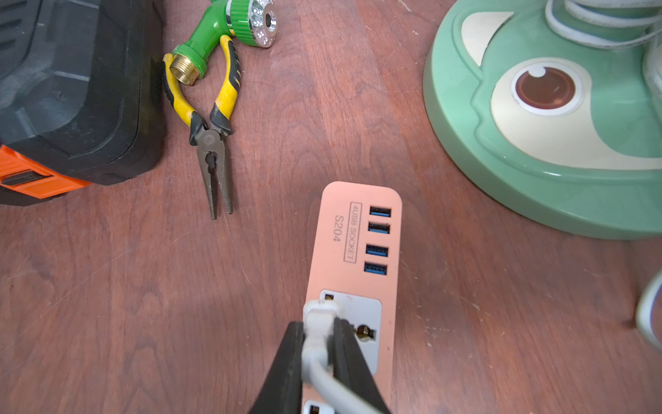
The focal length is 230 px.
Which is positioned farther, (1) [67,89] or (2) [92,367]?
(2) [92,367]

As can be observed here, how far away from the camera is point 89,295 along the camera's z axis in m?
0.180

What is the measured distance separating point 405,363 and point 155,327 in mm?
176

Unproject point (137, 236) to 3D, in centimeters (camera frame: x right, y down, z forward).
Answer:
(-15.1, 2.5, 19.1)

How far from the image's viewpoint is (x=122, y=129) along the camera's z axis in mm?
162

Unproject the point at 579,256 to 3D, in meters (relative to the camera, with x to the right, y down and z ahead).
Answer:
(0.173, 0.033, 0.155)

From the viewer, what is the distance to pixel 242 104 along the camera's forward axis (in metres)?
0.220

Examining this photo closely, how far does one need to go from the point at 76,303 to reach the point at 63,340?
0.079 ft

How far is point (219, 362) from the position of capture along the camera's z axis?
6.22 inches

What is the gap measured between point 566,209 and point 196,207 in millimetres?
261

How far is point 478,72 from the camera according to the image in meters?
0.173

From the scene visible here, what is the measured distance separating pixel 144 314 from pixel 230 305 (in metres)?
0.066

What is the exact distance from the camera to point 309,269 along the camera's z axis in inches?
6.69

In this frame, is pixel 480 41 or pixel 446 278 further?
pixel 480 41

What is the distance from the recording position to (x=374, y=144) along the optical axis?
0.194 meters

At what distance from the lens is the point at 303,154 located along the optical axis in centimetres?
19.8

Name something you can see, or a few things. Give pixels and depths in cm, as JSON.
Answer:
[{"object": "peach power strip", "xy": [343, 244], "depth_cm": 13.8}, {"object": "green hose nozzle", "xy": [233, 21], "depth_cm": 21.4}]
